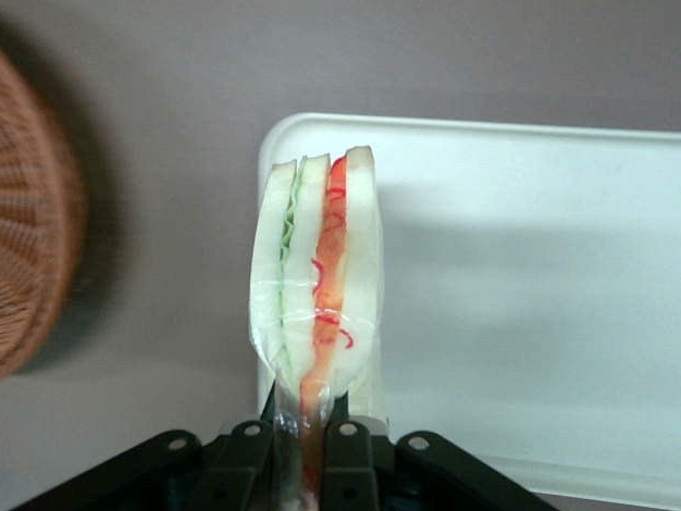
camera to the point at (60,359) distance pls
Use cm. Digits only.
35.3

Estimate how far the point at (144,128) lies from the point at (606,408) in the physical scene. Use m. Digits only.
0.391

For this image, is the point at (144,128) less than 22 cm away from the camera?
no

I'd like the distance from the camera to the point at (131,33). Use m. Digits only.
0.284

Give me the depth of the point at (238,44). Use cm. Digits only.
27.9

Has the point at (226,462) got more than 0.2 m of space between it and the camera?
no

